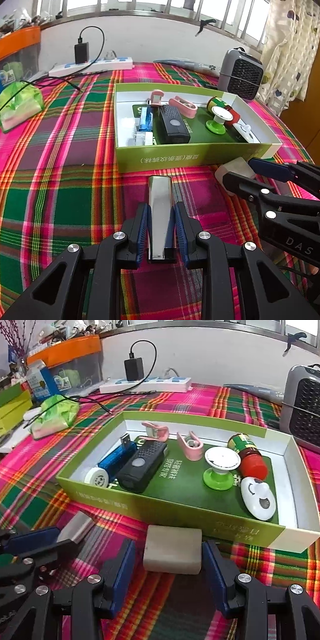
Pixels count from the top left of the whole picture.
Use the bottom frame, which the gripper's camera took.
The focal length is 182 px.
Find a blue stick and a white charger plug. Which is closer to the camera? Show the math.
Blue stick: at (115, 457), depth ≈ 18.4 cm
White charger plug: at (173, 550), depth ≈ 11.9 cm
Comparison: 11.9 < 18.4
Closer to the camera: white charger plug
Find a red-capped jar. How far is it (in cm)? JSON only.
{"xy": [249, 454], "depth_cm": 16.4}
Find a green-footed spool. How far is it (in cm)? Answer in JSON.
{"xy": [218, 468], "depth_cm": 15.1}
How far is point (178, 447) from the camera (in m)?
0.22
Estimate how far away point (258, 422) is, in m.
0.26
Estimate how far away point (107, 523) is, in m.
0.16
